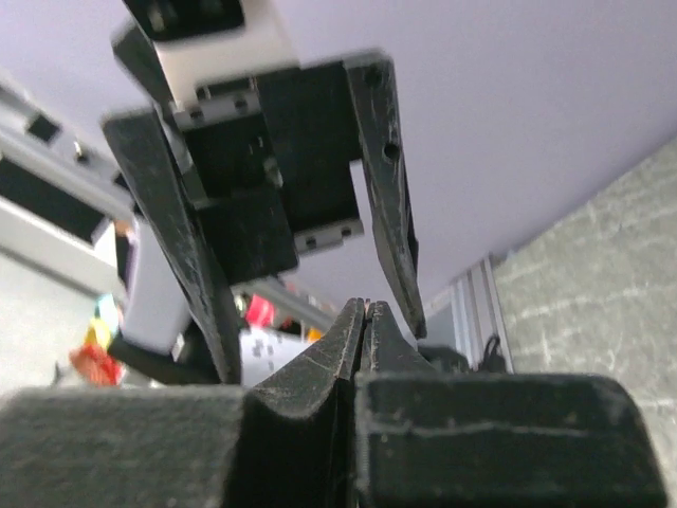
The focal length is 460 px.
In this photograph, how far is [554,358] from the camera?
537 mm

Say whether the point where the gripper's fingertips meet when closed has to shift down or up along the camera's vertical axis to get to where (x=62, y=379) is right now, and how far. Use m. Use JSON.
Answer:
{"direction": "down", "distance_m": 0.715}

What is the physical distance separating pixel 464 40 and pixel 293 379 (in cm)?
57.5

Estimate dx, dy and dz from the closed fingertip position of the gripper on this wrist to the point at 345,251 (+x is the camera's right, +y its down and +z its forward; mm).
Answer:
(3, -23, 638)

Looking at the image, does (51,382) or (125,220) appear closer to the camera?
(125,220)

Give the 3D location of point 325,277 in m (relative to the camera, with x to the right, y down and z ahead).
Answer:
(-0.021, 0.043, 0.836)

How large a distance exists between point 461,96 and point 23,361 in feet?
10.023

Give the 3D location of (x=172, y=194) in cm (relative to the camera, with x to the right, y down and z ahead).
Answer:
(-6.8, -2.5, 19.7)

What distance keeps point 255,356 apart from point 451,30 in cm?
44.9

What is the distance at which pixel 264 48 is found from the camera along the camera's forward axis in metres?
0.213

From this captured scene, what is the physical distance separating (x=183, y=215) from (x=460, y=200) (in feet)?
1.853

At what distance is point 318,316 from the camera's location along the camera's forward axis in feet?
2.808

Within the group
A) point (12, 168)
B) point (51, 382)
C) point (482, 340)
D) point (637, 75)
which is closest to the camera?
point (637, 75)

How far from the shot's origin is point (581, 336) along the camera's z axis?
52.2 centimetres

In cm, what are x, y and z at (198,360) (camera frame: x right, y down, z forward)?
(-14.5, 11.1, 49.7)

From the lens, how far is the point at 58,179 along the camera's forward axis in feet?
2.365

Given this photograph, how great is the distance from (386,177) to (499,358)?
48.7 cm

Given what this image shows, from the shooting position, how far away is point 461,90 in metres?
0.593

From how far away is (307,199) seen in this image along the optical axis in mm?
241

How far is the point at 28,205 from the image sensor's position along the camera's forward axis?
0.869 metres

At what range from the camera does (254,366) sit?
501 mm

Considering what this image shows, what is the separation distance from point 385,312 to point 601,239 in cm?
55.6

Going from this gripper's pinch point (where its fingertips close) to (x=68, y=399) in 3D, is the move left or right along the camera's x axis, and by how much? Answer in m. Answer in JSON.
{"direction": "left", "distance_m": 0.031}

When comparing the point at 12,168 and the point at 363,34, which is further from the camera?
the point at 12,168

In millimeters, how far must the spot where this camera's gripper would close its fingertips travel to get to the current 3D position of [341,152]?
102

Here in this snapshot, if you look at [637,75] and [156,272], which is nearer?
[156,272]

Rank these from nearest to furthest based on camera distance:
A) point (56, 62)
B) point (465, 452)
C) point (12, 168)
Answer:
point (465, 452) < point (56, 62) < point (12, 168)
